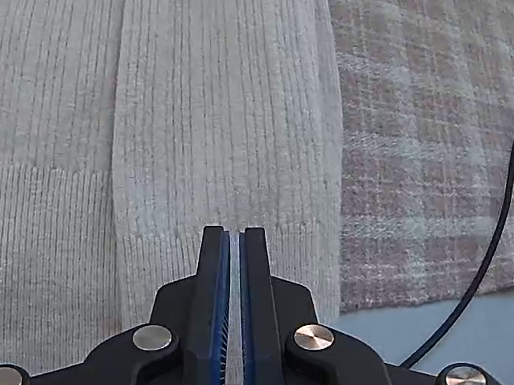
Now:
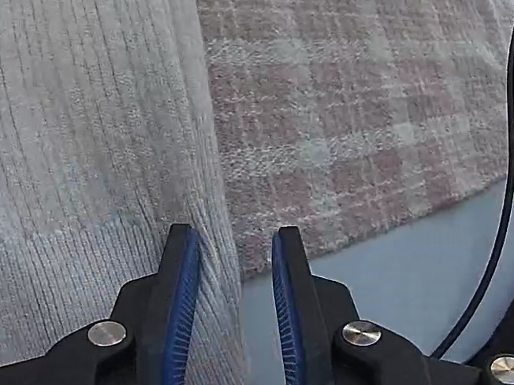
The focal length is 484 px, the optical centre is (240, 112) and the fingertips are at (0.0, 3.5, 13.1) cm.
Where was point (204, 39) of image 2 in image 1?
[346, 128]
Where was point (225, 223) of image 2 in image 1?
[334, 265]
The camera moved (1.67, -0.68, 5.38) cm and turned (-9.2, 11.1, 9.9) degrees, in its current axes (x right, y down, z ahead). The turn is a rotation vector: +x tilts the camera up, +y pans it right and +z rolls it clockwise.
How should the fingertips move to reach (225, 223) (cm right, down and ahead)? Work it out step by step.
Same point in image 1: (334, 265)
Lens distortion: too large to triangulate
Estimated depth ≈ 13.7 cm
Right of the camera = (x − centre x) × depth / focal length = (225 − 240) × 13.7 / 484 = -0.4 cm
Down from the camera = (y − centre y) × depth / focal length = (223 − 112) × 13.7 / 484 = 3.1 cm
From the fingertips = (right, down, depth) − fingertips = (-0.4, 3.1, 13.7) − (0.0, 3.5, 13.1) = (-0.4, -0.4, 0.6) cm
Is that point where the fingertips would close? maybe
